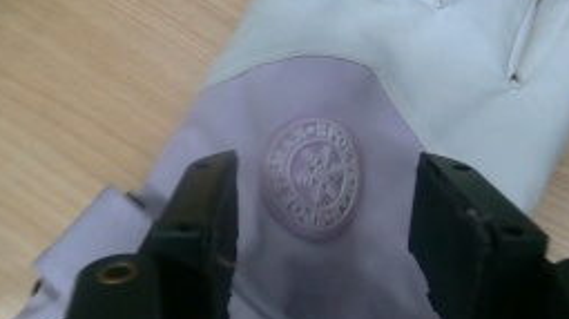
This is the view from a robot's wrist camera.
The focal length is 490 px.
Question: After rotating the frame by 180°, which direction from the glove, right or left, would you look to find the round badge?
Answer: Right.

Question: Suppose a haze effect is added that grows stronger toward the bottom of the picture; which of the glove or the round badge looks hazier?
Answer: The round badge.

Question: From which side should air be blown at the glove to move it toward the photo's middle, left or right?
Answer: Right.

